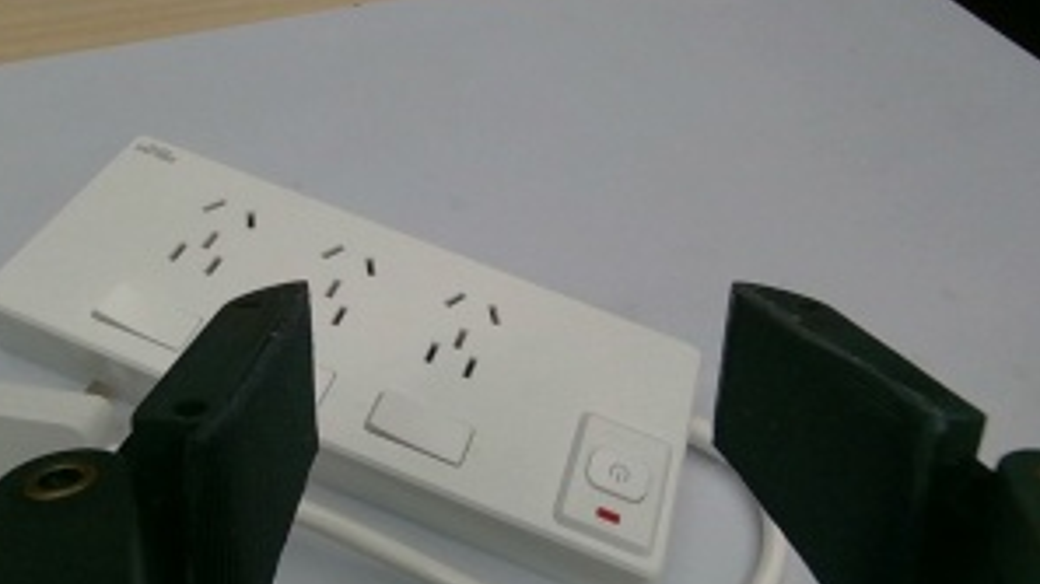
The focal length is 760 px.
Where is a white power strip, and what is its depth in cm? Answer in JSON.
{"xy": [505, 400], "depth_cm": 23.0}
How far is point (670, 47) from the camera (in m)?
0.410
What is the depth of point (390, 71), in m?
0.356
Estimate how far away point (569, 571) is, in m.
0.217
